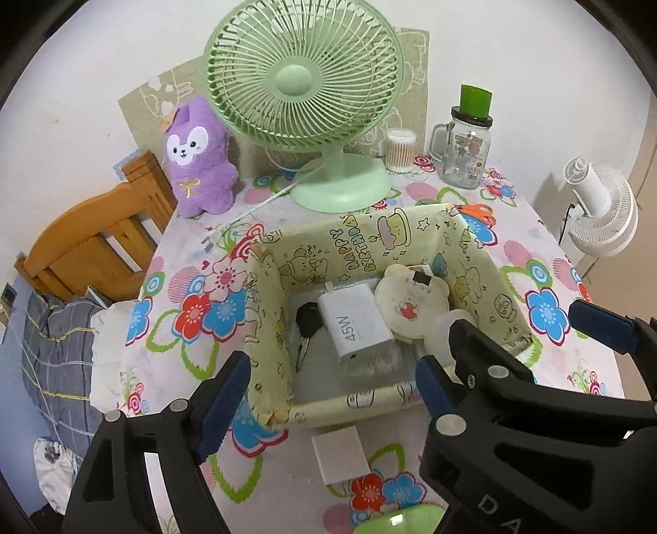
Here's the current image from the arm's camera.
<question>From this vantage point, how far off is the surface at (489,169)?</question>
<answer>42.8 cm</answer>
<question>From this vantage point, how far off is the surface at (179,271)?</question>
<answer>34.2 cm</answer>
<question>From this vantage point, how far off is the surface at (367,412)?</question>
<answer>12.9 cm</answer>
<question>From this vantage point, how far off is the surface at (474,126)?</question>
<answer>28.5 cm</answer>
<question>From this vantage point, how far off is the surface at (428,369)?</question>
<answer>9.1 cm</answer>
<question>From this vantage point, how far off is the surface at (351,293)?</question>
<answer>20.9 cm</answer>
